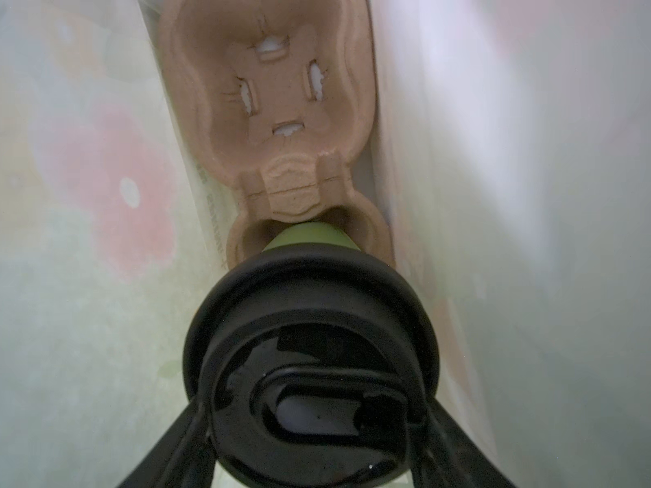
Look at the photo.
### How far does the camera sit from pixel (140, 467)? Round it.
6 centimetres

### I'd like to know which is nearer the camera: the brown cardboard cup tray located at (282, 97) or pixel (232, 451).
pixel (232, 451)

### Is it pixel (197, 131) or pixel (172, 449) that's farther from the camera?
pixel (197, 131)

